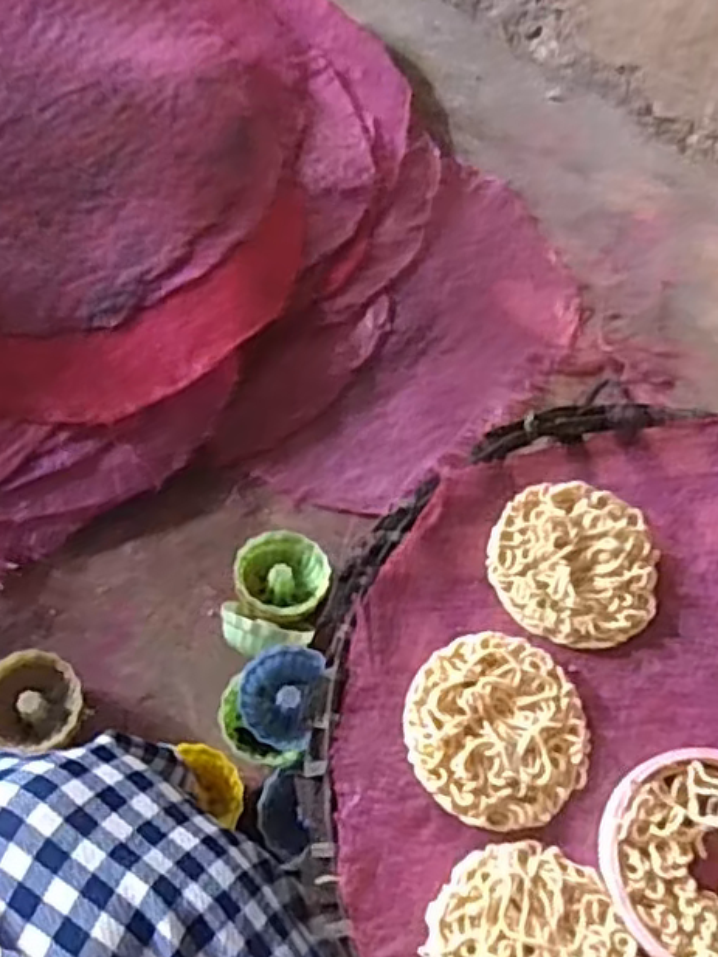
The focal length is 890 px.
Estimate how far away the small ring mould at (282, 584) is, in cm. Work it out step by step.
Opposite edges: (233, 578), (331, 578)
Physical span ≈ 6.7 cm
Span in the image = 331 - 233 = 98 px
Depth = focal length · physical span / span in the image = 890 · 6.7 / 98 = 60.8 cm
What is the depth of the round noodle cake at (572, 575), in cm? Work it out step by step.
Opposite edges: (485, 565), (657, 565)
Physical span ≈ 7.8 cm
Span in the image = 657 - 485 = 172 px
Depth = focal length · physical span / span in the image = 890 · 7.8 / 172 = 40.4 cm
